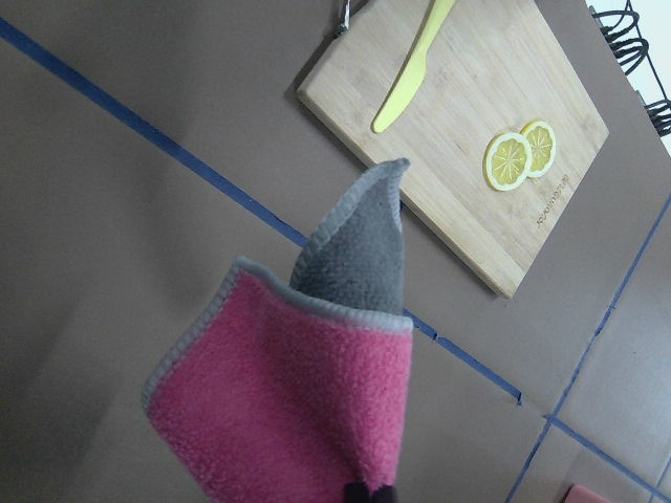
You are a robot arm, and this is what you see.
Along the camera's viewing axis, pixel (239, 453) is 17.3 centimetres out.
Relative to the camera, pixel (95, 450) sits at a depth of 36.1 centimetres.
Pixel (149, 288) lies at roughly 36.0 centimetres from the camera.
The depth of pixel (215, 183) is 37.0 centimetres.
